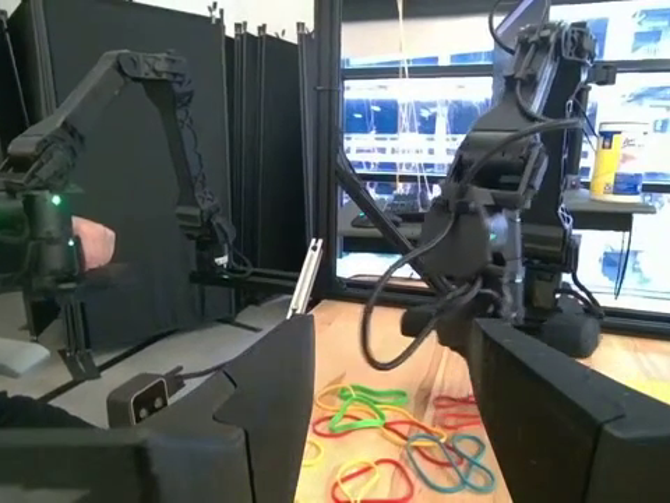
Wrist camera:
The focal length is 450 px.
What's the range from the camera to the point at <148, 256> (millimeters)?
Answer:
2206
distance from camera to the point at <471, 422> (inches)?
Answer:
17.3
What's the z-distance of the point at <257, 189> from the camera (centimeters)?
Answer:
257.1
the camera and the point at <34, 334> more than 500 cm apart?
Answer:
Nope
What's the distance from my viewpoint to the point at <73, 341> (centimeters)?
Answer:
206.6
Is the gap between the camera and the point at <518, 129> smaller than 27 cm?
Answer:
Nope
